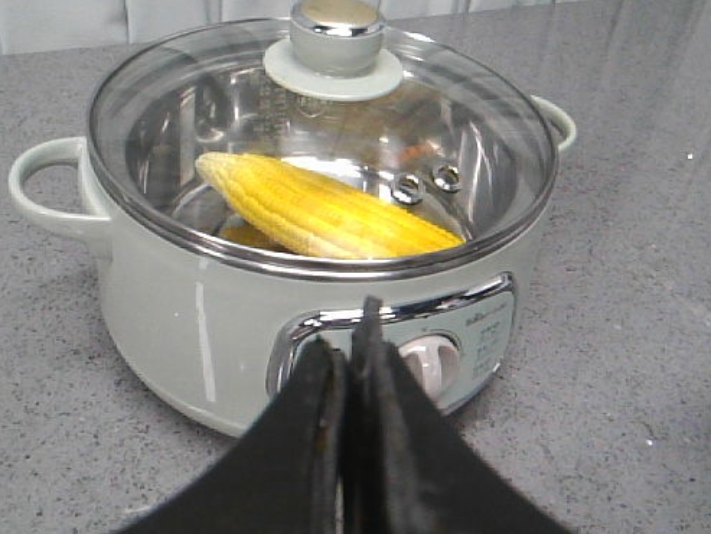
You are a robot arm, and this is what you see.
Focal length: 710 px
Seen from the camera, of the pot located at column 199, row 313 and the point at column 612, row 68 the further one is the point at column 612, row 68.
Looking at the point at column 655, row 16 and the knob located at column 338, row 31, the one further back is the point at column 655, row 16.
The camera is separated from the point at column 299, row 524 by 6.5 cm.
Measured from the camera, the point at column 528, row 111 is 38.2 cm away.
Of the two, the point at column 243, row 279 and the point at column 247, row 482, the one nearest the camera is the point at column 247, row 482.
